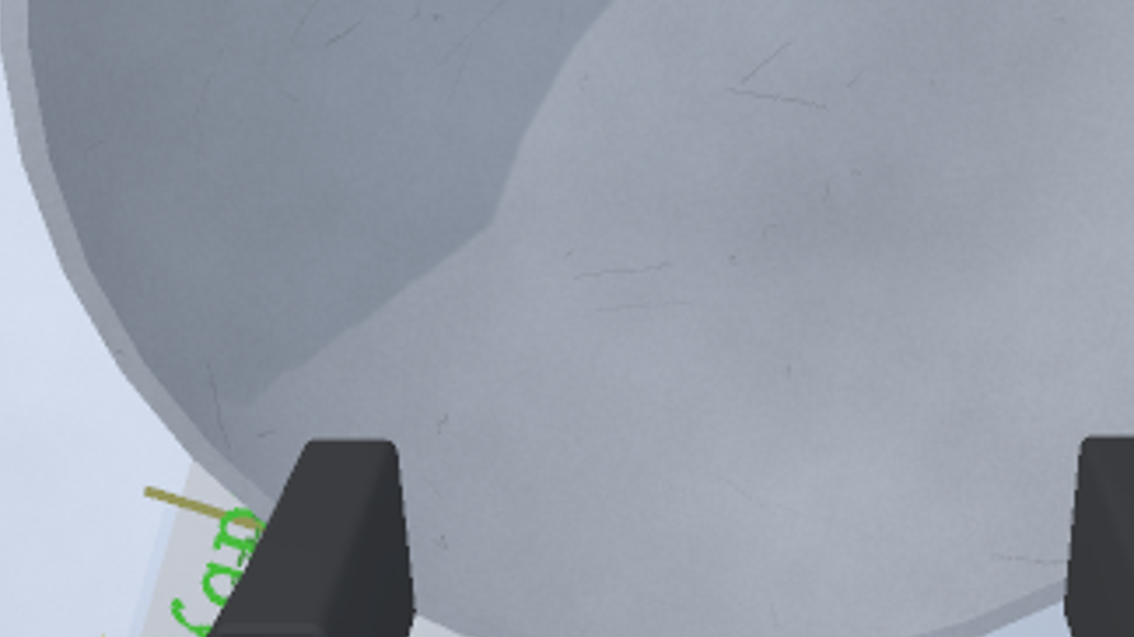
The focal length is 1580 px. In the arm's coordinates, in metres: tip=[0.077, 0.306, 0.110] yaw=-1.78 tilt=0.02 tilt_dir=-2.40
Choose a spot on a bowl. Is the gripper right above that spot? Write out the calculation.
Bowl: at (726, 117)
Going straight down, the gripper lands at: (727, 228)
Error right in the picture ≈ 0.000 m
Error up in the picture ≈ 0.015 m
Picture right, in the arm's axes = (cos(yaw), sin(yaw)) = (cos(-1.78), sin(-1.78)) = (-0.208, -0.978)
Picture up, in the arm's axes = (-sin(yaw), cos(yaw)) = (0.978, -0.208)
Move = error right · picture right + error up · picture up = 0.000 · (-0.208, -0.978) + 0.015 · (0.978, -0.208) = (0.015, -0.003) m
New position = tip + move = (0.077, 0.306) + (0.015, -0.003) = (0.092, 0.303) m
Distance to move = √(0.015² + (-0.003)²) = 0.015 m
Lined up (within 0.02 m)? 0.015 < 0.02, so yes
